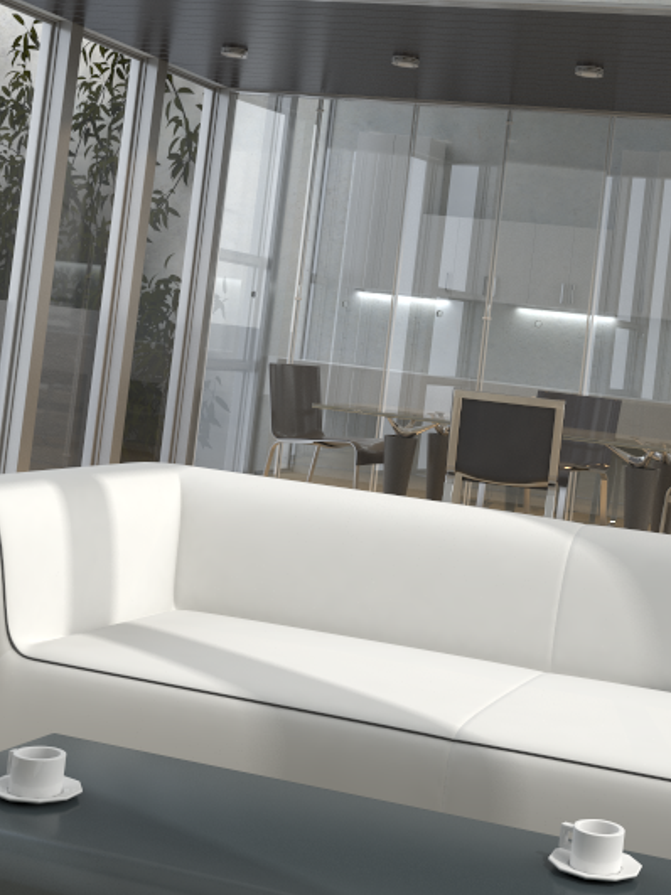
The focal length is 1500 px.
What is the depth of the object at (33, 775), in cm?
221.8
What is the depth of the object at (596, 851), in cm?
215.9
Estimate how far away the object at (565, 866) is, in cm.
215.2
